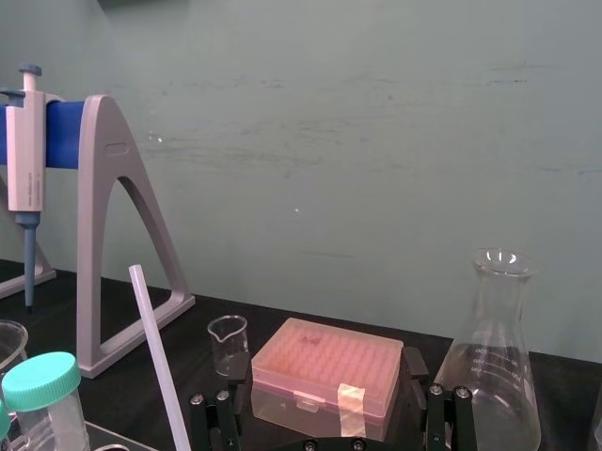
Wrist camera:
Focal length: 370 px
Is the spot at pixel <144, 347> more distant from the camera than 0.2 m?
yep
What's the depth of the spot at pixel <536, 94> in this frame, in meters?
0.525 m
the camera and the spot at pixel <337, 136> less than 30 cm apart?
nope
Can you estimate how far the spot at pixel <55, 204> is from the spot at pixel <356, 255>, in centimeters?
82.5 cm
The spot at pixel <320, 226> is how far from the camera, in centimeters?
72.2 cm
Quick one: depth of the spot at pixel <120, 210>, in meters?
0.903 m
